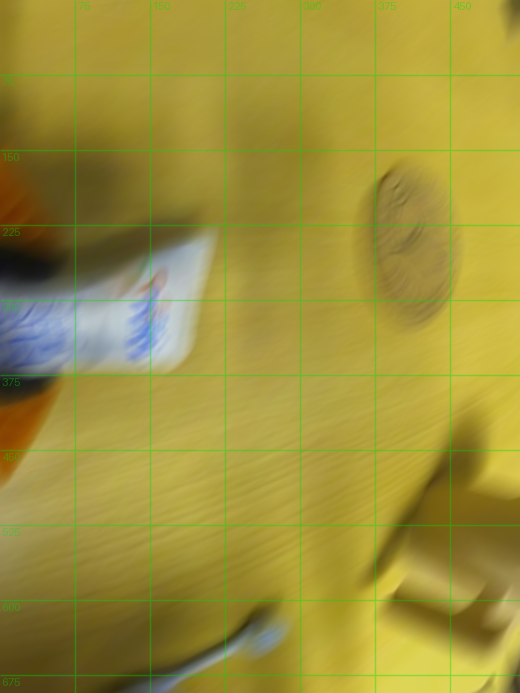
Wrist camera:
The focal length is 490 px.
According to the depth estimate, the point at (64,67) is 14 cm from the camera.
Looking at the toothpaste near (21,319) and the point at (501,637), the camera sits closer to the toothpaste near (21,319).
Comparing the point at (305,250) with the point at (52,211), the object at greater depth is the point at (305,250).
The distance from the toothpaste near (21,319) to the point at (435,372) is 25 cm.
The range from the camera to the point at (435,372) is 28 cm.
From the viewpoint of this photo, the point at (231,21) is 18 cm away.
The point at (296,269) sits 21 cm from the camera.
